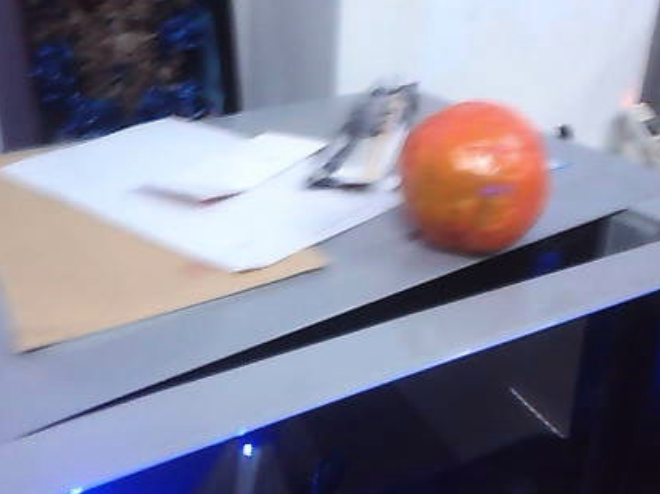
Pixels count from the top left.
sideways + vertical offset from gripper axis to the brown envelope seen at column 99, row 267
left: 97 mm, then down: 132 mm
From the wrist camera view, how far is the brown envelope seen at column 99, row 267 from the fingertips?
roughly 270 mm
